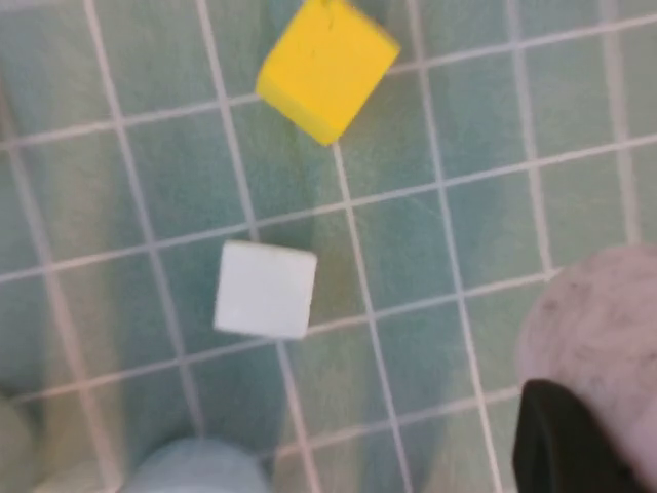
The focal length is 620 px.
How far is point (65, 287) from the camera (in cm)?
23.8
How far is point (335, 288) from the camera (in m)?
0.253
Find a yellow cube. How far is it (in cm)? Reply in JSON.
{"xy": [332, 57], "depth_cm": 20.2}
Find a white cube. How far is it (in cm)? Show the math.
Location: (265, 279)
Endpoints: (219, 284), (311, 296)
Size in the image = √((311 − 219)² + (296 − 284)²) = 93 px
Real size ≈ 3.3 cm
Distance from the camera = focal length × real size ÷ size in the image = 620 × 3.3 ÷ 93 = 22.0 cm
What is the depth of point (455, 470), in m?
0.269
